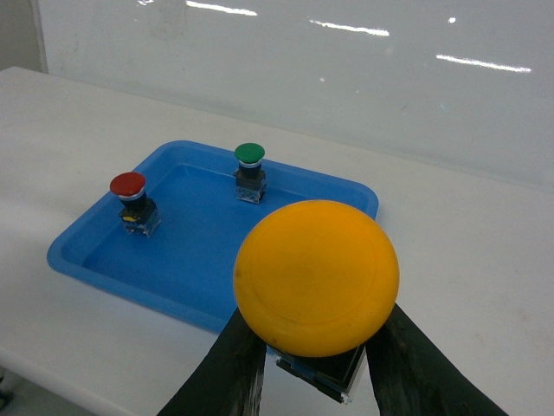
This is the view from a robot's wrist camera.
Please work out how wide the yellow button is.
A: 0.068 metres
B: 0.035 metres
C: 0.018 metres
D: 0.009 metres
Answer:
B
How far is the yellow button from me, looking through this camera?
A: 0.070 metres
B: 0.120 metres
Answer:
A
